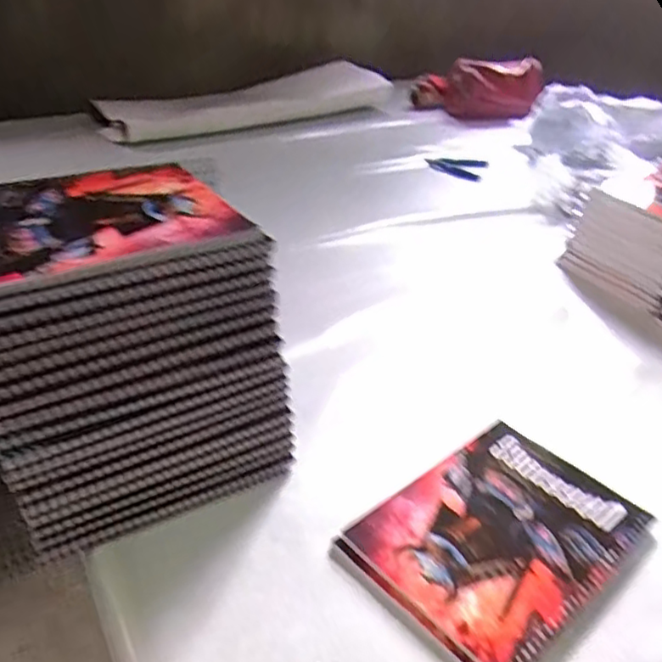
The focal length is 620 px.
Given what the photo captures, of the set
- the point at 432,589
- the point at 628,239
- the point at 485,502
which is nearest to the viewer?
the point at 432,589

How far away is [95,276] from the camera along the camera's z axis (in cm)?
34.5

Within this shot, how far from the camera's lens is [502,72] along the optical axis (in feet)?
4.599

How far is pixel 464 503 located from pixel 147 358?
26.5 cm

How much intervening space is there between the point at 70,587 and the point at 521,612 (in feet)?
3.633

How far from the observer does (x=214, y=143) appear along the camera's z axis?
1.209 metres

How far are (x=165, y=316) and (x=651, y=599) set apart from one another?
1.245ft

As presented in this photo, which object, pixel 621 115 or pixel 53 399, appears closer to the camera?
pixel 53 399

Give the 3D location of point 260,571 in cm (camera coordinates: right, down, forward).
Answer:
(-5.0, 16.8, 43.4)

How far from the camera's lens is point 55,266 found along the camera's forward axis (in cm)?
34.2

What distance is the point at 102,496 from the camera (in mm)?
425

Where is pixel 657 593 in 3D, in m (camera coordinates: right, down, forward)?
(0.227, 0.183, 0.432)

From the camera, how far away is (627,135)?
3.592 ft

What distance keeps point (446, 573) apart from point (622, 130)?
0.957 meters

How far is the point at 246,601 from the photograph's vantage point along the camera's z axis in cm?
41.4

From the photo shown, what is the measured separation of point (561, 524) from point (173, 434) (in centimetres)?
29.5

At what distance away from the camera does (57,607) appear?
3.894 ft

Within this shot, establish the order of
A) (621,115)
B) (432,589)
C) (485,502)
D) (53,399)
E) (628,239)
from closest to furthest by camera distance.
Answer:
(53,399) < (432,589) < (485,502) < (628,239) < (621,115)

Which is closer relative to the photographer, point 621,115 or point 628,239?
point 628,239

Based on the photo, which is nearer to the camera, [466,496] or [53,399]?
[53,399]

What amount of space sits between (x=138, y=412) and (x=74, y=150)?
88.0 centimetres

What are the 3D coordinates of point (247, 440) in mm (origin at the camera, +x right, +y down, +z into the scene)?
(-64, 84, 477)

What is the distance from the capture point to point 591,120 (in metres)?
1.121
